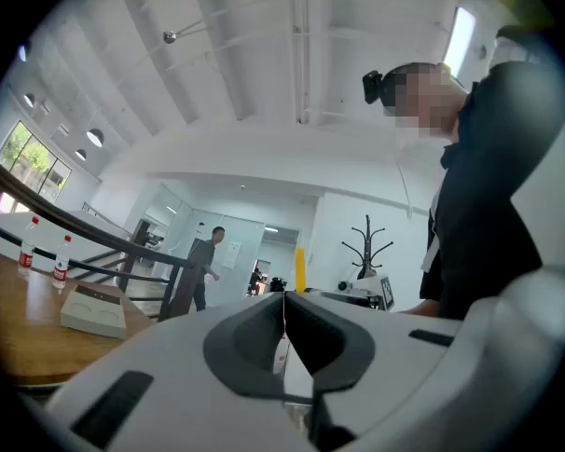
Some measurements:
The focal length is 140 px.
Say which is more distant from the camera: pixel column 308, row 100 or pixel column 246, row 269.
pixel column 246, row 269
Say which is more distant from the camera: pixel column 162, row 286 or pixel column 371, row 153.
pixel column 162, row 286
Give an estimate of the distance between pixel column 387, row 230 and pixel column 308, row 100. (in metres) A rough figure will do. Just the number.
2.0
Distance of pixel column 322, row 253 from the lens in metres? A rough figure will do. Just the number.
1.3
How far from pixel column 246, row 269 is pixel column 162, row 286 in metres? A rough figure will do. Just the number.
2.3
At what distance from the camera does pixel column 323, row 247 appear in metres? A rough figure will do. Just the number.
1.3
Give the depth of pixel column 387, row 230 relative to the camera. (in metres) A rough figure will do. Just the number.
1.3
